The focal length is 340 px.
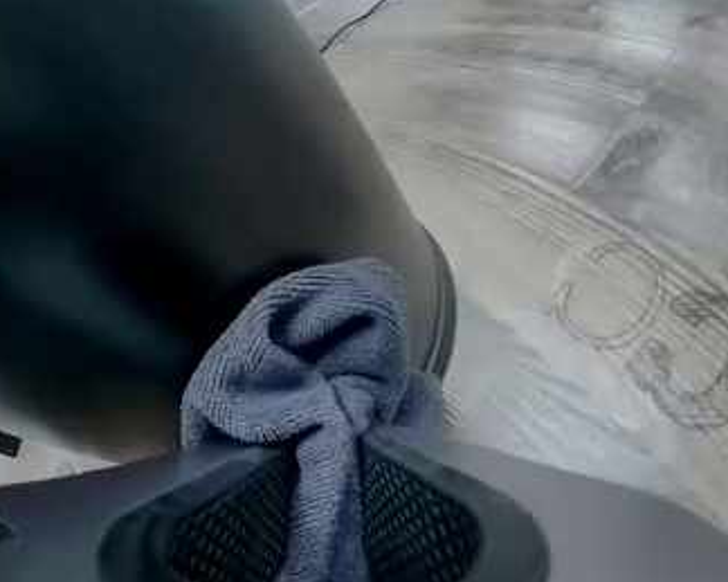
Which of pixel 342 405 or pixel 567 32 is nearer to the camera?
pixel 342 405

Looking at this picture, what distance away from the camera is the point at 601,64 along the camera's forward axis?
0.757 ft

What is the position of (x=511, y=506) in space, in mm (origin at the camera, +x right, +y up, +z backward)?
(29, -42, -60)

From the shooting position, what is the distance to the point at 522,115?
9.64 inches

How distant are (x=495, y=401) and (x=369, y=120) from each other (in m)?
0.307

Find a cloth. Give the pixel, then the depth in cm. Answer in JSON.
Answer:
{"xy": [315, 365], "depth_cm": 10.1}

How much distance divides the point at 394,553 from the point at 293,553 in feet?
0.118

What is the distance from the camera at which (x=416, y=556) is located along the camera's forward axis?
0.244 ft

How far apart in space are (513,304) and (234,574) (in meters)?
0.171

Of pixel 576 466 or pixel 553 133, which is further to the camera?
pixel 553 133

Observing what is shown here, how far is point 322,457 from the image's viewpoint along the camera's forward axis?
0.305 feet

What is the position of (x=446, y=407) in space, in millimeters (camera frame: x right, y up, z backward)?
(43, -60, -172)

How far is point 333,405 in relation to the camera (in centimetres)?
9.7

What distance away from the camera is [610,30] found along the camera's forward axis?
0.803 ft

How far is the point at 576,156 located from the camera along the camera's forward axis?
204 mm

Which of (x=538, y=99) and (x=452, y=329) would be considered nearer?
(x=452, y=329)

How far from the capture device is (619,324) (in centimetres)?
15.0

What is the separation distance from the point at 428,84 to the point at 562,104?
0.153m
